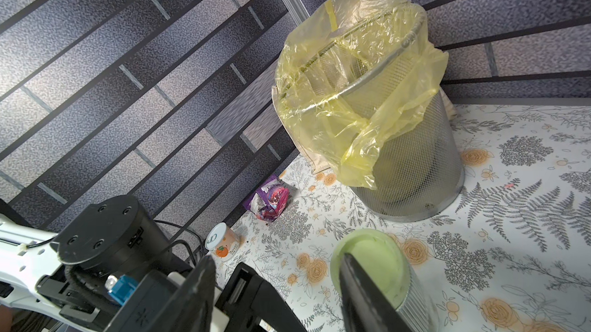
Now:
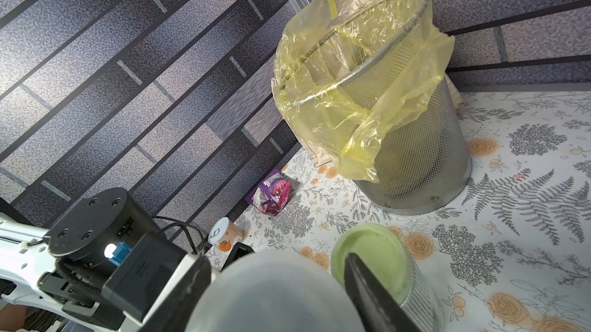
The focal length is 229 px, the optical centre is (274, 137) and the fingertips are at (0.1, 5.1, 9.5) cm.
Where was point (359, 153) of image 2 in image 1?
[358, 161]
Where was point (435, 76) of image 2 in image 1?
[430, 90]
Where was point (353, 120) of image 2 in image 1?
[352, 129]
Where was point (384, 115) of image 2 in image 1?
[383, 125]
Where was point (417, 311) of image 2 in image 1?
[413, 314]
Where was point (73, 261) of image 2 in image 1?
[84, 269]
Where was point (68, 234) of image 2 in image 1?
[78, 241]
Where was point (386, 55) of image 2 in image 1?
[384, 68]
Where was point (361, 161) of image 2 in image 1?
[360, 169]
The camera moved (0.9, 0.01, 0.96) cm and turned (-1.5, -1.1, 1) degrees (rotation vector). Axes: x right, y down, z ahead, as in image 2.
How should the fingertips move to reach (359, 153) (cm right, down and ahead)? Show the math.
Match in image 1: (358, 161)
Lens distortion: small
Without the rotation = (358, 161) rotated by (1.5, 1.1, -1) degrees = (363, 154)
Shift in x = 363 - 359 = 4 px, too small to triangulate
Depth: about 27.0 cm
Right of the camera = (x - centre x) * depth / focal length = (359 - 274) * 27.0 / 229 = 10.0 cm
Down from the camera = (y - centre y) * depth / focal length = (153 - 137) * 27.0 / 229 = 1.9 cm
From the fingertips = (right, down, depth) - fingertips = (10.0, 1.9, 27.0) - (0.1, 5.1, 9.5) = (9.9, -3.2, 17.5) cm
Between the fingers? no
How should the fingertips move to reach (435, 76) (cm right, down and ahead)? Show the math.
Match in image 1: (430, 90)
Lens distortion: small
Without the rotation = (430, 90) rotated by (1.5, 1.1, -1) degrees = (437, 80)
Shift in y = 80 - 76 = 4 px, too small to triangulate
Depth: about 24.4 cm
Right of the camera: about 17.2 cm
Down from the camera: about -6.0 cm
From the fingertips = (right, down, depth) - fingertips = (17.2, -6.0, 24.4) - (0.1, 5.1, 9.5) = (17.1, -11.1, 14.9) cm
Between the fingers? no
